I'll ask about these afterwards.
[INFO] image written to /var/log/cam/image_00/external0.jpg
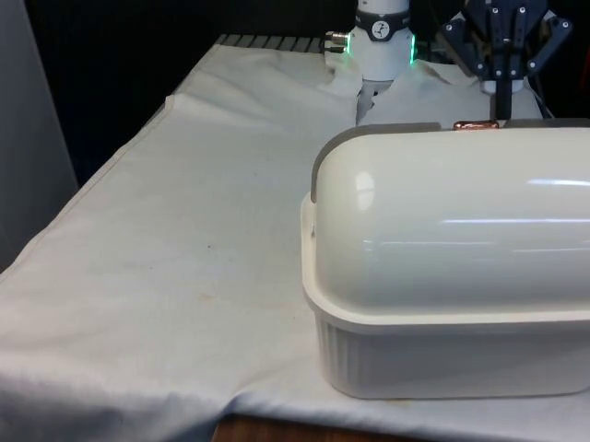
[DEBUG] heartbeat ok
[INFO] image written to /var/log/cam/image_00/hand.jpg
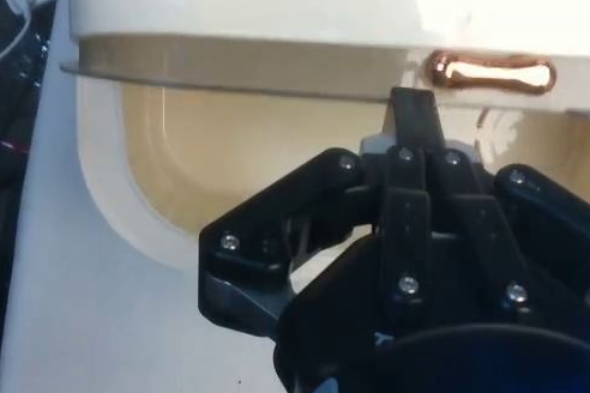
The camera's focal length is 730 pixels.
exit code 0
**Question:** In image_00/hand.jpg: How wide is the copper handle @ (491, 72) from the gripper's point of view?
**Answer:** 1.1cm

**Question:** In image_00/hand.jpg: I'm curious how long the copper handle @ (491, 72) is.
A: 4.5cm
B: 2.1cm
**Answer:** A: 4.5cm

